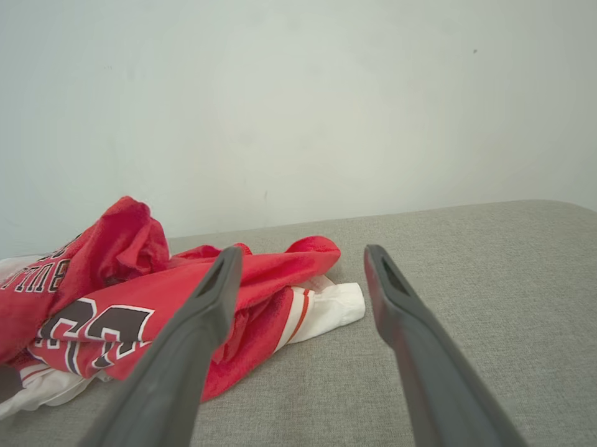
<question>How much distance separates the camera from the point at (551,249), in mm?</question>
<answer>300 mm.</answer>
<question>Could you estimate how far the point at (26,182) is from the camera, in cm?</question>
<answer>62.5 cm.</answer>
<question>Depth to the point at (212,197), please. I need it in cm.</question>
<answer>60.5 cm.</answer>
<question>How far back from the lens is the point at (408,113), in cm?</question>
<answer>51.0 cm.</answer>
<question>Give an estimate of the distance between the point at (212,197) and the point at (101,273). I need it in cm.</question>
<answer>37.9 cm.</answer>
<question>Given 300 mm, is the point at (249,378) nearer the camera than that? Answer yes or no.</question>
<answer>Yes.</answer>
